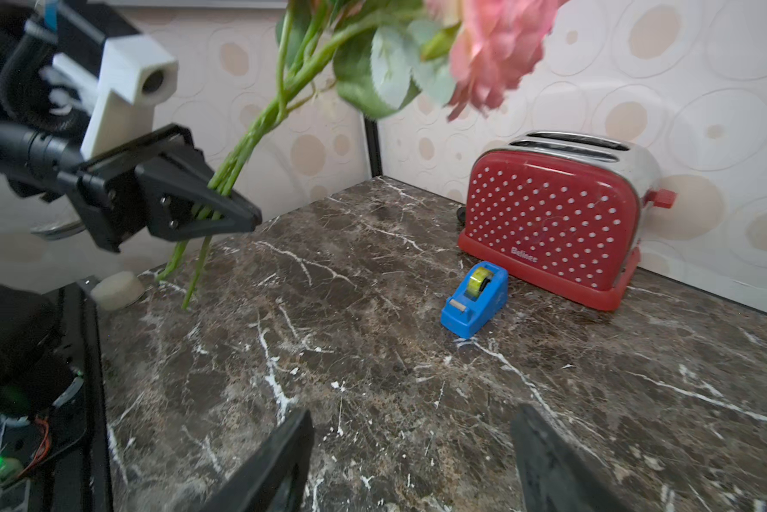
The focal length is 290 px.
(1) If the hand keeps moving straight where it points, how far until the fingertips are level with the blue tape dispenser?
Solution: Around 29.1cm
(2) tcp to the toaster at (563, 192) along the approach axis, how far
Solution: Around 32.1cm
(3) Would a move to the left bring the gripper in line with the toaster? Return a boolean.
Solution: False
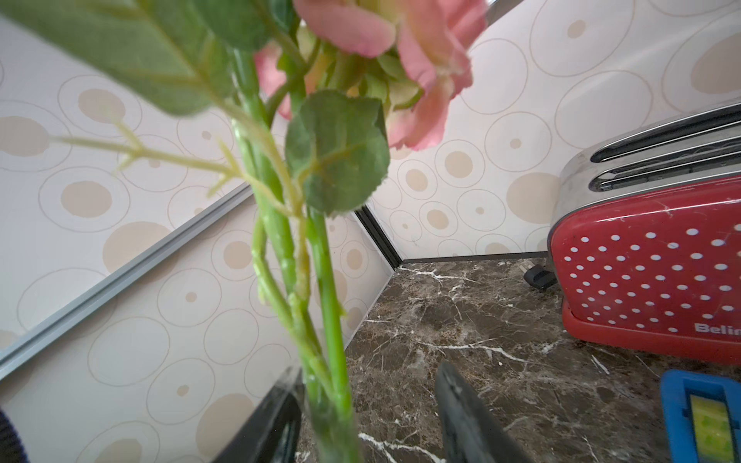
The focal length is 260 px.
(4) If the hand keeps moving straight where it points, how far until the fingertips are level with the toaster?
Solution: Around 15.2cm
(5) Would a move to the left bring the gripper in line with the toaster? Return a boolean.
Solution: False
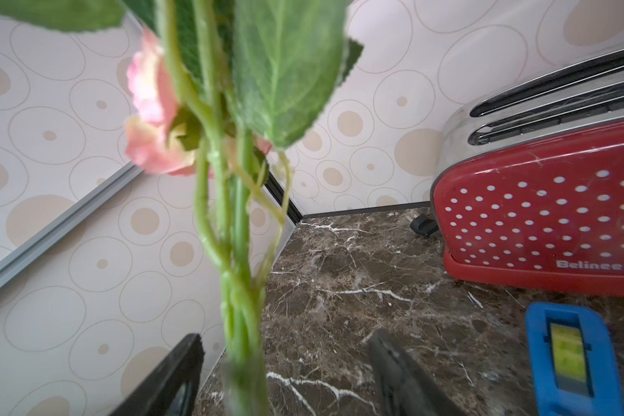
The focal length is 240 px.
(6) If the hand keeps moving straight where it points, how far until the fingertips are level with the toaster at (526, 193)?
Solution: Around 15.6cm
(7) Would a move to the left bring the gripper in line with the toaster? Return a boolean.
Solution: False
